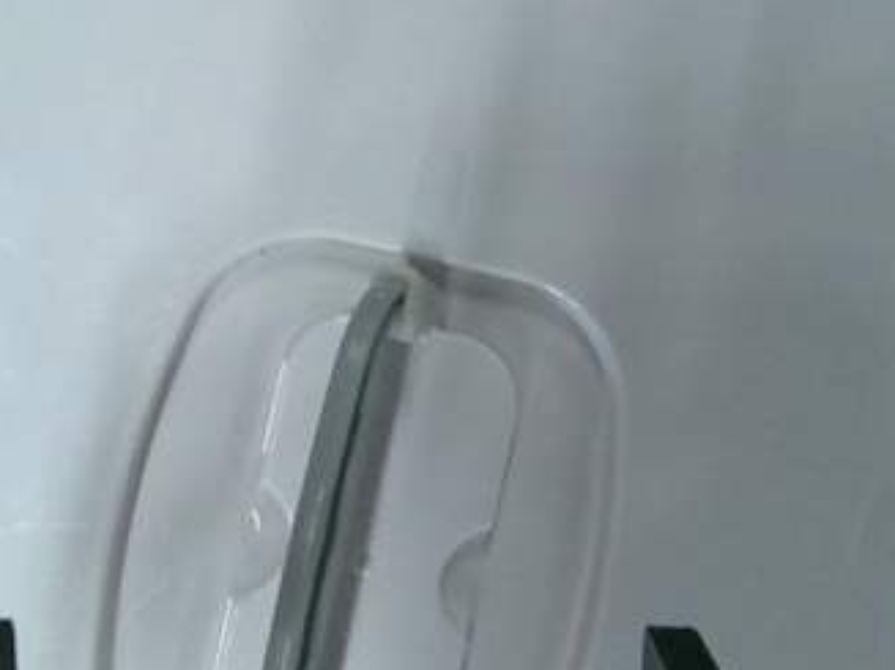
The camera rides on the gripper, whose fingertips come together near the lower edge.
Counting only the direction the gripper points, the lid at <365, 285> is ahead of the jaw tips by 6 centimetres.
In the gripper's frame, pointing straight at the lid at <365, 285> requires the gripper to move up.
